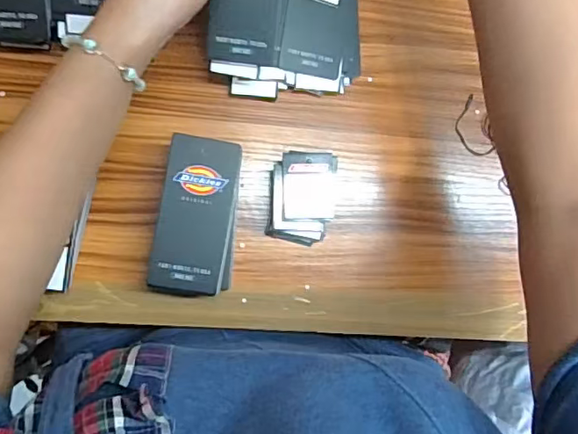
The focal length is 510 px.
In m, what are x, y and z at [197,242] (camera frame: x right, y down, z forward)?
(-0.065, 0.018, 0.370)

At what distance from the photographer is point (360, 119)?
0.422 metres

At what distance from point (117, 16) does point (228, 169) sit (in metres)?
0.124

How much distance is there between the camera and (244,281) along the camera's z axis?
0.409 metres

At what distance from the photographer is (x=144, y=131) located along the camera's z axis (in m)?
0.392

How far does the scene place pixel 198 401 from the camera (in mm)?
238

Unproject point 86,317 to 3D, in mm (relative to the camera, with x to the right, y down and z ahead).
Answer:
(-153, 76, 394)

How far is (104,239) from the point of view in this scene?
0.397 metres

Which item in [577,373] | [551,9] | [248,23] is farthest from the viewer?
[248,23]

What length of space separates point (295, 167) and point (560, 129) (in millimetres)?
185

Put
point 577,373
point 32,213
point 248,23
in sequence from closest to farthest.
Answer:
point 577,373
point 32,213
point 248,23

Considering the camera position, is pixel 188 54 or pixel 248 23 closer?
pixel 248 23

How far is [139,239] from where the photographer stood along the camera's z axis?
0.401 meters

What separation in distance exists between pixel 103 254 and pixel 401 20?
0.303 m

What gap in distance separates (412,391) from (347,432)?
4.8 cm

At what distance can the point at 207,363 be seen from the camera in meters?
0.262

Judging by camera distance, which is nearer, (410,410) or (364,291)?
(410,410)

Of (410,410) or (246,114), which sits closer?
(410,410)

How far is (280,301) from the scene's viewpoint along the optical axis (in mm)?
412

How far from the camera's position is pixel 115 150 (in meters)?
0.390

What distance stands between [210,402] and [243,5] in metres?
0.266

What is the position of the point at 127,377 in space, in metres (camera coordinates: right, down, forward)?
(-0.072, 0.072, 0.233)

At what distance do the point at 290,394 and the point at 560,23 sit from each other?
231mm
